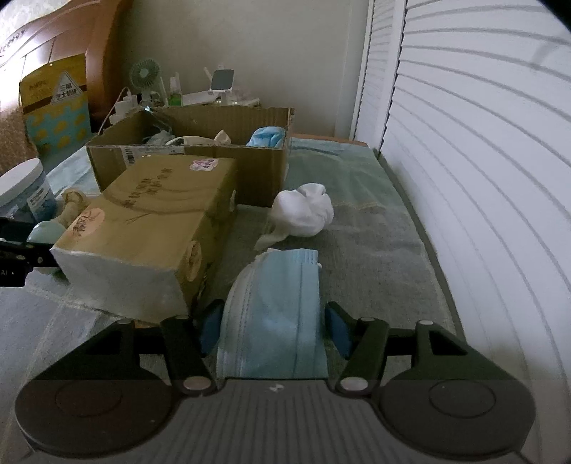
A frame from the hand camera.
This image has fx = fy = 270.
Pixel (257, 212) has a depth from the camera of 25.2 cm.
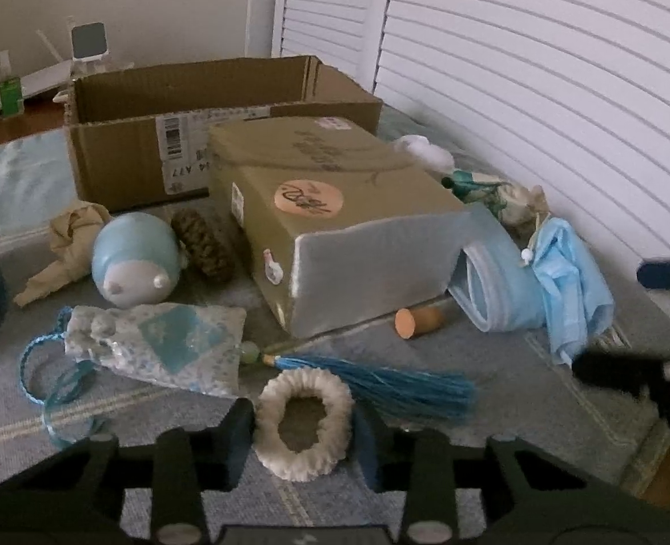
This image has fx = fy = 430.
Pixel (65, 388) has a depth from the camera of 15.4 cm.
